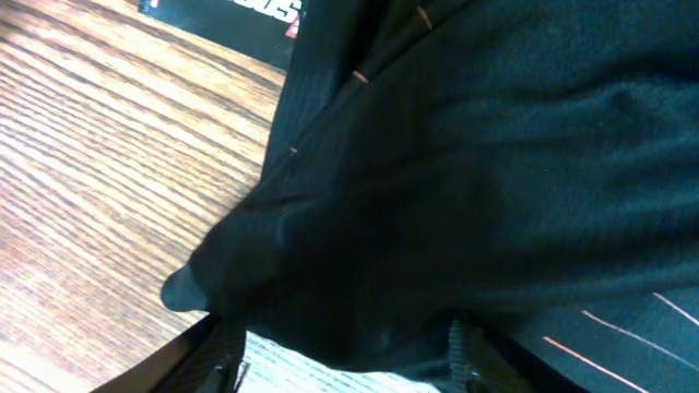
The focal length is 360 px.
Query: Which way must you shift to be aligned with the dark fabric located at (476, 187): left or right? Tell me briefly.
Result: Confirmed: right.
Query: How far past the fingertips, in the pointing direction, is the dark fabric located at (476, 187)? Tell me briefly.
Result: Close to 0.008 m.
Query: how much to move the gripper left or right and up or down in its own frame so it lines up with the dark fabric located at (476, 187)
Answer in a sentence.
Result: Move 0.032 m right and 0.036 m up.
